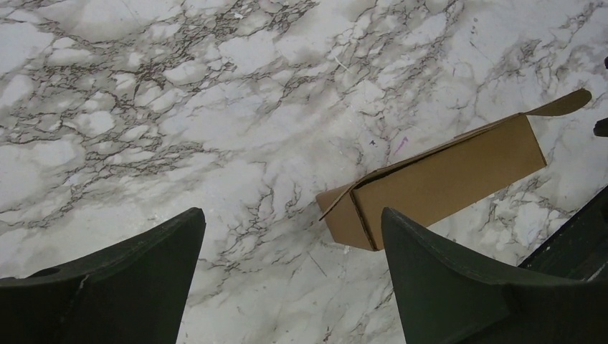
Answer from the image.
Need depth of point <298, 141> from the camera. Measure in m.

around 0.318 m

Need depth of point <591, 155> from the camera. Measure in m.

around 0.402 m

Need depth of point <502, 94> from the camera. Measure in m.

around 0.385 m

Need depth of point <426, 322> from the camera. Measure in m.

around 0.095 m

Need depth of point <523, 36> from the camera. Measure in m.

around 0.406 m

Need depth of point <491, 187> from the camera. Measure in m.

around 0.251 m

